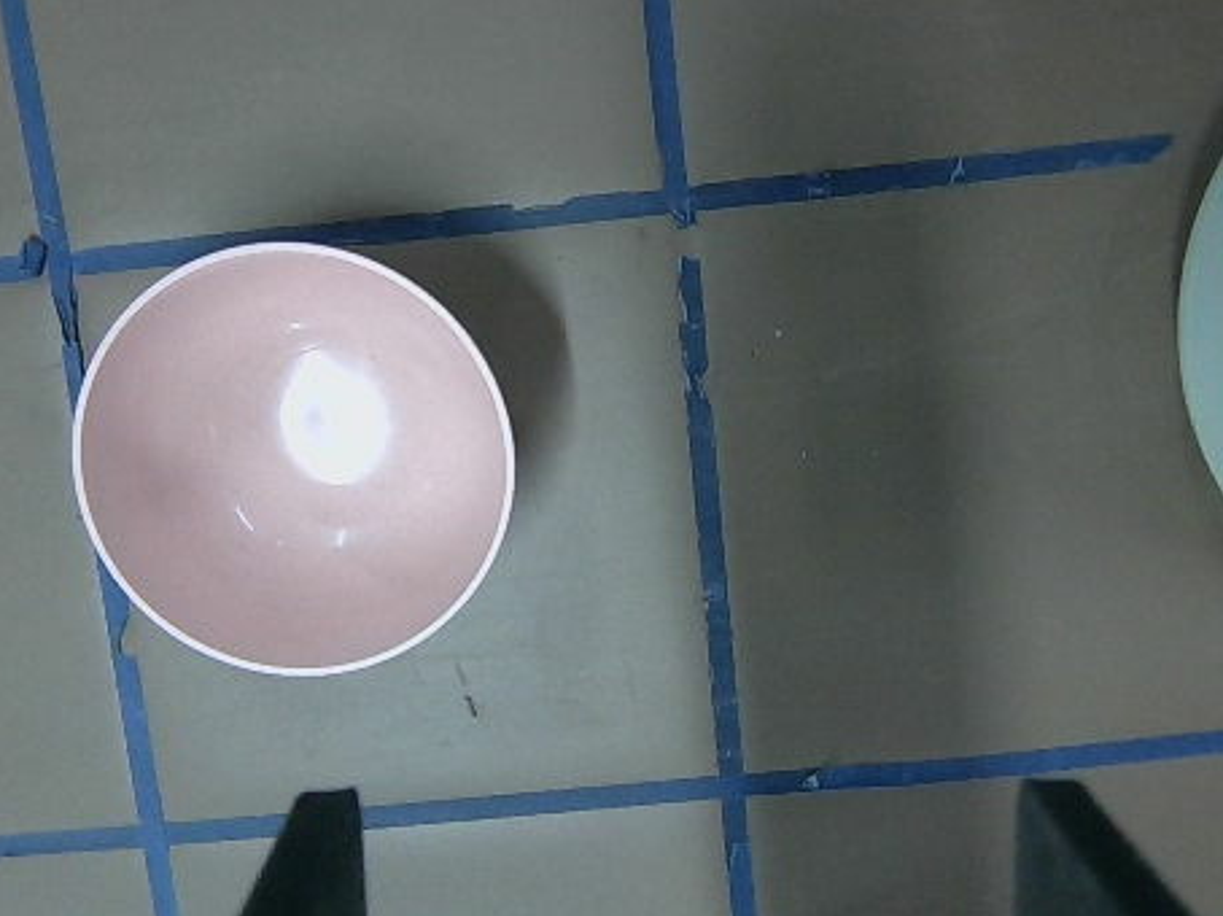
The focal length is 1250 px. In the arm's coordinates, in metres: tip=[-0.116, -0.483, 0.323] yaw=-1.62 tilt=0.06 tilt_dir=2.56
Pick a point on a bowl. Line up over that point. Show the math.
Bowl: pixel (294, 437)
Spot straight below the gripper: (643, 405)
Error right in the picture ~ -0.135 m
Error up in the picture ~ -0.011 m
Picture right, in the arm's axes = (cos(yaw), sin(yaw)) = (cos(-1.62), sin(-1.62)) = (-0.049, -0.999)
Picture up, in the arm's axes = (-sin(yaw), cos(yaw)) = (0.999, -0.049)
Move = error right * picture right + error up * picture up = -0.135 * (-0.049, -0.999) + (-0.011) * (0.999, -0.049) = (-0.004, 0.135) m
Target = tip + move = (-0.116, -0.483) + (-0.004, 0.135) = (-0.120, -0.348) m
Distance to move = sqrt((-0.004)**2 + 0.135**2) = 0.135 m
Already lined up (within 0.02 m)? 0.135 >= 0.02, so no
